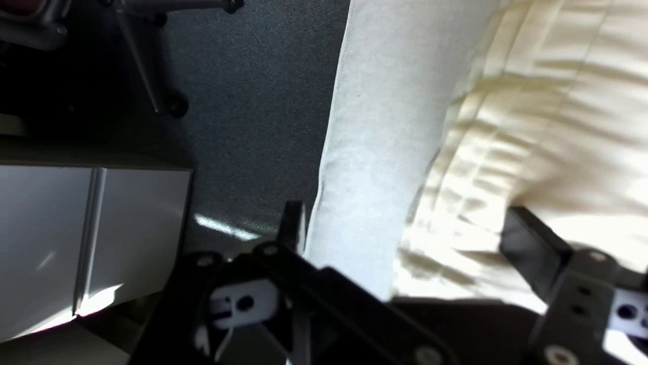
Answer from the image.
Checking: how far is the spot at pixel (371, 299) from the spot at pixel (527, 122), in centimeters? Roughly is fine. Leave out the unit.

11

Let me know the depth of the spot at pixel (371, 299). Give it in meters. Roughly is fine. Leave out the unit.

0.09

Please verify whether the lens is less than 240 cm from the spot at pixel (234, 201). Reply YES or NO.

YES

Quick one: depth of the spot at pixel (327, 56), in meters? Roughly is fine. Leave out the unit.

1.09

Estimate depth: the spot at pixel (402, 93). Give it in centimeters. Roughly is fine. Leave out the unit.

39

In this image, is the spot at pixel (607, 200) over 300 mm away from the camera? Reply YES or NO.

NO

